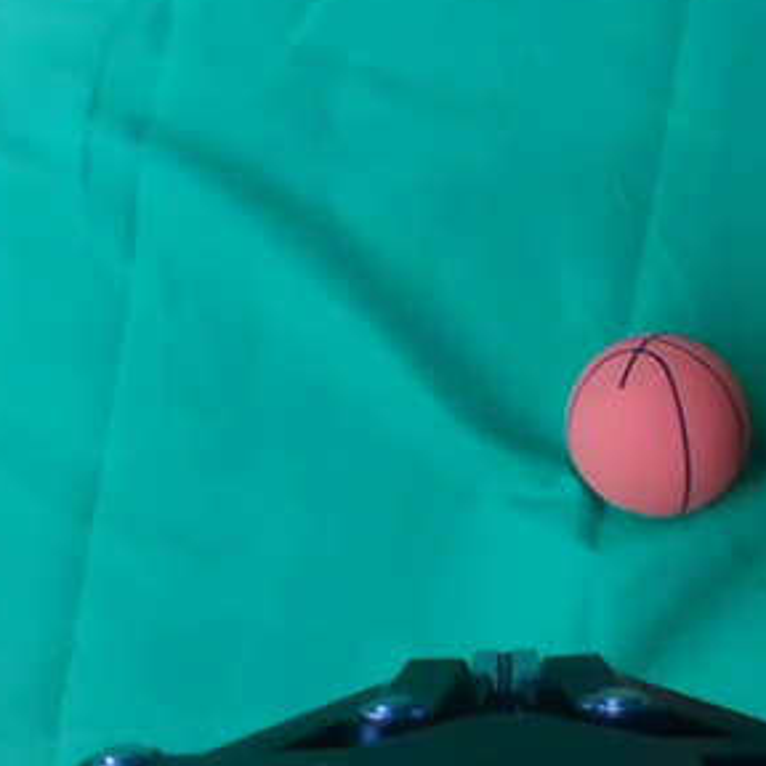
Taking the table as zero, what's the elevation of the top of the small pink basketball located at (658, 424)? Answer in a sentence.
The top of the small pink basketball located at (658, 424) is 0.050 metres above the table.
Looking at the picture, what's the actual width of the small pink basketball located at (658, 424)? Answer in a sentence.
The estimated width of the small pink basketball located at (658, 424) is 0.058 metres.
